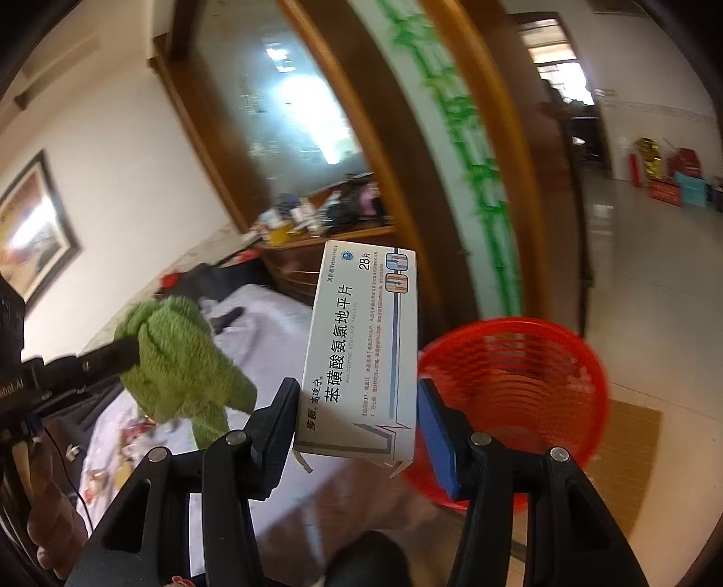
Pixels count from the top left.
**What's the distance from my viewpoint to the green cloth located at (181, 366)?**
0.12 m

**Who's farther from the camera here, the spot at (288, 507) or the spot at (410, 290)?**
The spot at (288, 507)

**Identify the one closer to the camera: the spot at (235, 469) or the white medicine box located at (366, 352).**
The spot at (235, 469)

